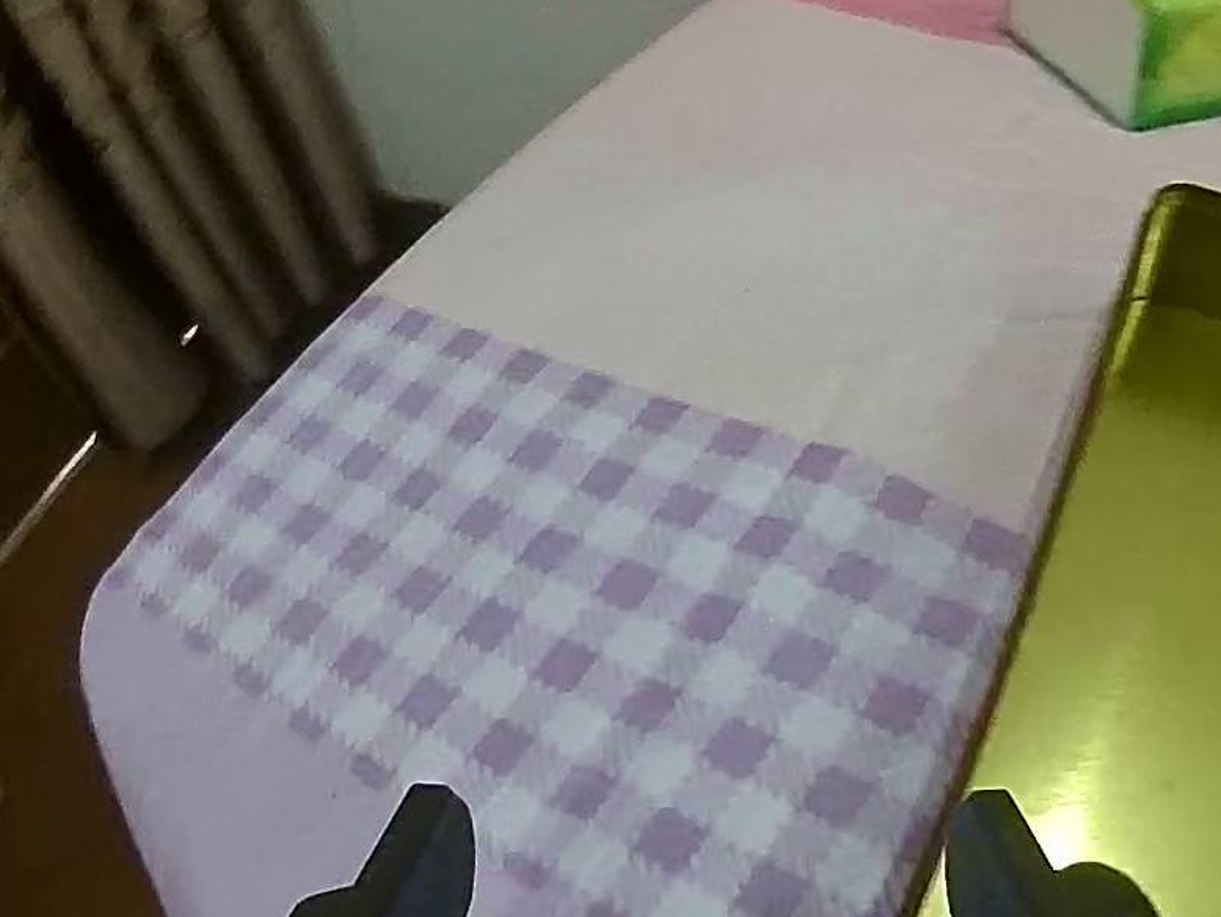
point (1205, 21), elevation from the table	48 millimeters
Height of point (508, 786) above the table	0 millimeters
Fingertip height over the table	85 millimeters
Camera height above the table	213 millimeters
